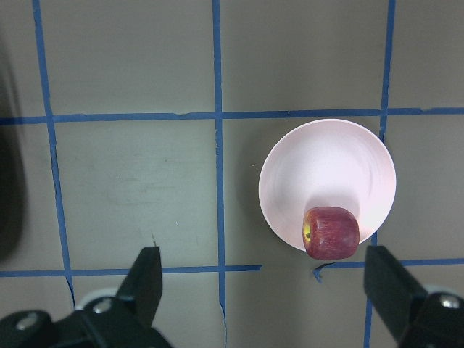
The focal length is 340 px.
approach-axis distance from fingertips to the plate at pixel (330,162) ... 33.8 cm
the apple approach depth from the gripper tips ... 27.0 cm
sideways alignment to the plate ... 11.5 cm right
the apple offset left or right of the jaws ... 10.3 cm right
